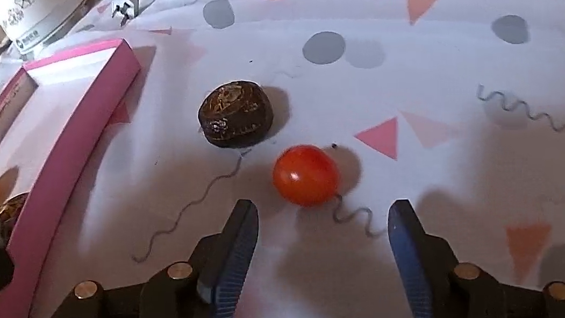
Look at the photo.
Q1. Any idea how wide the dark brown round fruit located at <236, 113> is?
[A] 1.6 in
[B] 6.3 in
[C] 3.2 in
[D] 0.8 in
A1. A

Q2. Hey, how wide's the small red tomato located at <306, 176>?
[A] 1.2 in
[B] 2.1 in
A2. A

